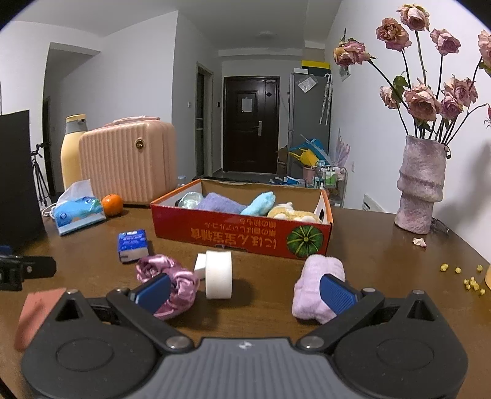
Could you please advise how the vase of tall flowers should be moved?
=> Slowly and upright, gripping the vase
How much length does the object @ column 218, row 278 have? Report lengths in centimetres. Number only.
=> 5.7
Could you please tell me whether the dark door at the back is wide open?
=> No, it is closed.
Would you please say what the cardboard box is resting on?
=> A dark brown table
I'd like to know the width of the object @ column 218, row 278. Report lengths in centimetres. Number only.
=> 3.0
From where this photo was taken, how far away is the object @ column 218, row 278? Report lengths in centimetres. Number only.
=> 25.3
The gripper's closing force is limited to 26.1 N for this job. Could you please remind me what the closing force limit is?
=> 26.1 N
